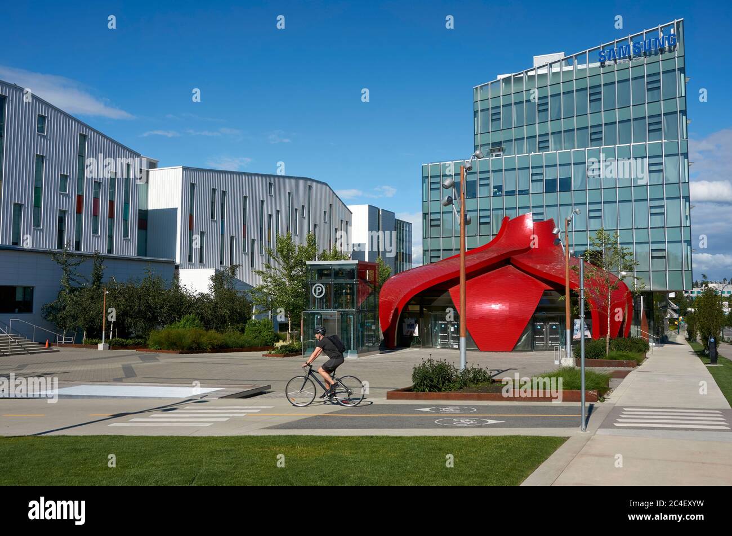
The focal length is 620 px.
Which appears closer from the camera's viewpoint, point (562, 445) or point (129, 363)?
point (562, 445)

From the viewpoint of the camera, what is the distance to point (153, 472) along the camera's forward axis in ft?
25.7

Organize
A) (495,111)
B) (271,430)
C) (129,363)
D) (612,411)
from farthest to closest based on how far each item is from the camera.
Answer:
(495,111)
(129,363)
(612,411)
(271,430)

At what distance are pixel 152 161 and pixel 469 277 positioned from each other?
41916 millimetres

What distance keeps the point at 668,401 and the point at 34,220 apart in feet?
138

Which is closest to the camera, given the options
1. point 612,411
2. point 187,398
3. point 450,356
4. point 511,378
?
point 612,411

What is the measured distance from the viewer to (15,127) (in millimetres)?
42344

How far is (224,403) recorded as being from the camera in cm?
1609

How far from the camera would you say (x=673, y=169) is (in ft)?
177

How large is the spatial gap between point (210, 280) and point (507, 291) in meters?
25.1

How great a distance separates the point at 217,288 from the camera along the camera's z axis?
4491cm

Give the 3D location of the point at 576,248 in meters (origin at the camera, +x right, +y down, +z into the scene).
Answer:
(19.61, -1.78, 57.50)

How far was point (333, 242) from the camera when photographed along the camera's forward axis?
258 ft

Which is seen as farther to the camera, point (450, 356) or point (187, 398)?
point (450, 356)

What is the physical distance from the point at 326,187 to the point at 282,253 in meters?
31.9

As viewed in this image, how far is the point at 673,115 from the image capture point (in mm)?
60562

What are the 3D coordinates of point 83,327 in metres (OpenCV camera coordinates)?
(-18.38, 3.88, 40.16)

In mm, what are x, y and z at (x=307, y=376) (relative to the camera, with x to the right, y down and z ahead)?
(-1424, 2656, 15109)

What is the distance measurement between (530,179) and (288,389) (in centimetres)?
4853

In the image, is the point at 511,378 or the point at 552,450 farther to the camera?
the point at 511,378

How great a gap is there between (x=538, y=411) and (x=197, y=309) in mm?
32945

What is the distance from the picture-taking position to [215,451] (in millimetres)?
9312

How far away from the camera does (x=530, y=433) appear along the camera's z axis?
11.2 m
